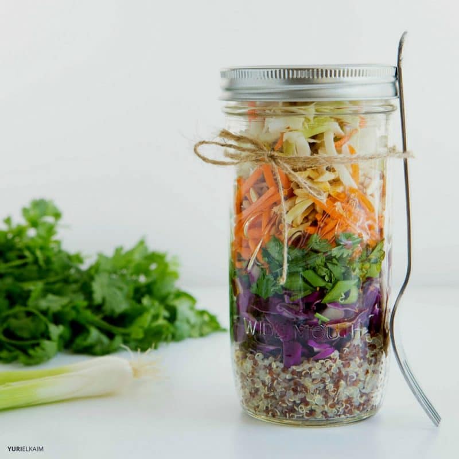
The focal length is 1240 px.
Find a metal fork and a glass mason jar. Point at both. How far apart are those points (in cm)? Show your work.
Metal fork: pixel (392, 324), depth ≈ 64.3 cm
Glass mason jar: pixel (325, 243), depth ≈ 61.0 cm
Gap in the image plane ≈ 5.6 cm
Depth gap = 64.3 - 61.0 = 3.3 cm
Distance = √(gap in the image plane² + depth gap²) = √(5.6² + 3.3²) = 6.5 cm
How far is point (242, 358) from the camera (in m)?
0.647
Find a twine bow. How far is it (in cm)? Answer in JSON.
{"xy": [287, 165], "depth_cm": 60.3}
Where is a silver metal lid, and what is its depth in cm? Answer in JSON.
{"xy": [310, 83], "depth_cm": 59.7}
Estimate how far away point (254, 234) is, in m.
0.625
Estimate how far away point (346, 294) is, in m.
0.620
